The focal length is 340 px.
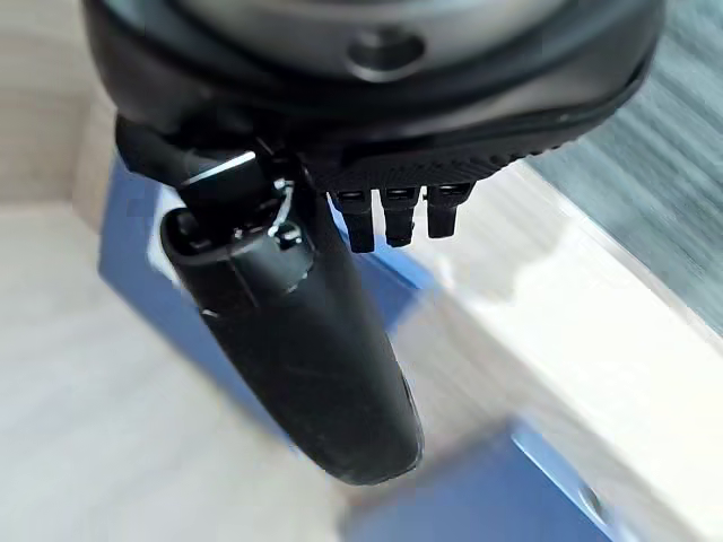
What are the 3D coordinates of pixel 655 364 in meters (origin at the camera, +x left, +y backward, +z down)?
(-0.173, -0.201, 0.048)

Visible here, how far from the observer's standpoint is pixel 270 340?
63 millimetres

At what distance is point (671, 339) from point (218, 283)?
0.246 meters

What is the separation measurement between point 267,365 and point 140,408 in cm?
30.0

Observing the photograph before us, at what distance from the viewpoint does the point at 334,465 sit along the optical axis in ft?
0.274

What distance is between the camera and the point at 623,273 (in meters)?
0.198

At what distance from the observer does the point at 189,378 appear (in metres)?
0.338

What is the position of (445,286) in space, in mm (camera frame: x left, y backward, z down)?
(-60, -242, 3)

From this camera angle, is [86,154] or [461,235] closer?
[461,235]

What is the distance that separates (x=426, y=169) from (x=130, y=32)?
0.046 metres

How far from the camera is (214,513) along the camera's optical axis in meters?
0.271

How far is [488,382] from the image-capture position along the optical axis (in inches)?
9.69

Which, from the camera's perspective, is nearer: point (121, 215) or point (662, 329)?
point (662, 329)

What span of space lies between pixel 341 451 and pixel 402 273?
170 millimetres

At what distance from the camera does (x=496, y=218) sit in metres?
0.219

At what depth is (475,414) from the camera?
0.256m

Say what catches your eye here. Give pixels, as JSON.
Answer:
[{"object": "blue folder", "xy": [142, 261]}]

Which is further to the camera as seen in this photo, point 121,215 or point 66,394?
point 121,215
